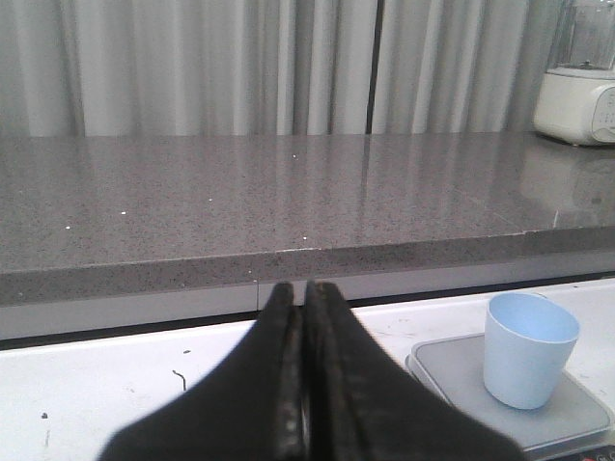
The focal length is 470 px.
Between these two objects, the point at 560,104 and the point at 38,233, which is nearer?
the point at 38,233

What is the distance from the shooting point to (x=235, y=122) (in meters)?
1.133

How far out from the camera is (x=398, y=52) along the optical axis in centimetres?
116.9

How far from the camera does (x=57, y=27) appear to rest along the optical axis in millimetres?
987

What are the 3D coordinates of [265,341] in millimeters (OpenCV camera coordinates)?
(-8, 21, 90)

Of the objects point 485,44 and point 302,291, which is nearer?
point 302,291

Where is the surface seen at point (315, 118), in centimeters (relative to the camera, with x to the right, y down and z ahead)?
(2.0, -28.5, 118.7)

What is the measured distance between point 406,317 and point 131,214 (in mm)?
400

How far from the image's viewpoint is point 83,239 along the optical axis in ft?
1.921

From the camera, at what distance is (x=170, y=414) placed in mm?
66

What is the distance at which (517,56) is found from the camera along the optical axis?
1224mm

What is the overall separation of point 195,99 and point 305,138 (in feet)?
0.898

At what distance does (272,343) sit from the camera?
8.9 centimetres

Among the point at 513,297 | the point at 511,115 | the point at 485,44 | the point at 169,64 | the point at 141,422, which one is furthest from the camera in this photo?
the point at 511,115

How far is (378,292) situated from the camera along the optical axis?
64.9 cm

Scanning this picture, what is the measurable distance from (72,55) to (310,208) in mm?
683

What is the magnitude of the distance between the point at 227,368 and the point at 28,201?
731 millimetres

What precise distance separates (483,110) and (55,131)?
108.3 cm

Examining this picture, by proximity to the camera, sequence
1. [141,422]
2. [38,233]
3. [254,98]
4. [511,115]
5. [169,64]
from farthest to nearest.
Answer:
[511,115] → [254,98] → [169,64] → [38,233] → [141,422]

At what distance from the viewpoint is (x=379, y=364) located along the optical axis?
0.268ft

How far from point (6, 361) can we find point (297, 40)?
88.8cm

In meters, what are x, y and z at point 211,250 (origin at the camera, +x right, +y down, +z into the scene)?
(-0.115, 0.024, 0.572)

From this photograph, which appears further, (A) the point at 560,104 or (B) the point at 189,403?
(A) the point at 560,104
